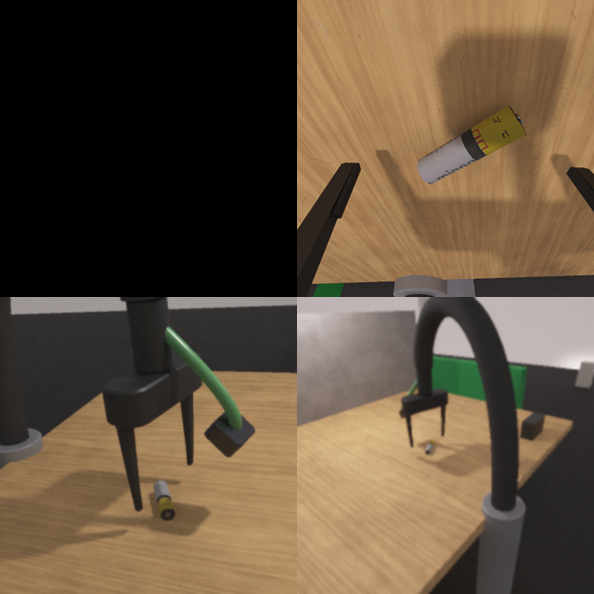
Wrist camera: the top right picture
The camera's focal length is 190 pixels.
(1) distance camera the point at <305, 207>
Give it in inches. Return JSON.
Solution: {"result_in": 6.6}
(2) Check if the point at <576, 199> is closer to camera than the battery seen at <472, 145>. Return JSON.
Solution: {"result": false}
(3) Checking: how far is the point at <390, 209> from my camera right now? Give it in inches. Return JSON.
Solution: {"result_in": 6.8}
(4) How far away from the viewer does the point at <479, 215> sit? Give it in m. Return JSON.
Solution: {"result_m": 0.182}
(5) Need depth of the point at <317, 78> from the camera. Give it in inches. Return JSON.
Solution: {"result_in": 3.7}
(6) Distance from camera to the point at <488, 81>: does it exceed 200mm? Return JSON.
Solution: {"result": false}
